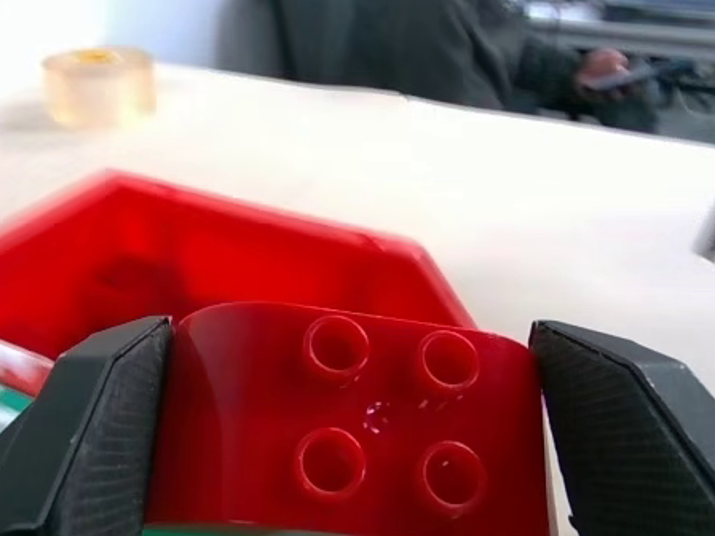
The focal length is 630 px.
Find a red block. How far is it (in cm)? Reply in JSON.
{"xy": [356, 428], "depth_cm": 8.5}
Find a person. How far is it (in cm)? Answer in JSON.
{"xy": [470, 15], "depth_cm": 89.4}
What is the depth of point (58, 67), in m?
0.579
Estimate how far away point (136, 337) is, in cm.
8.7
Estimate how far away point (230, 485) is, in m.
0.081
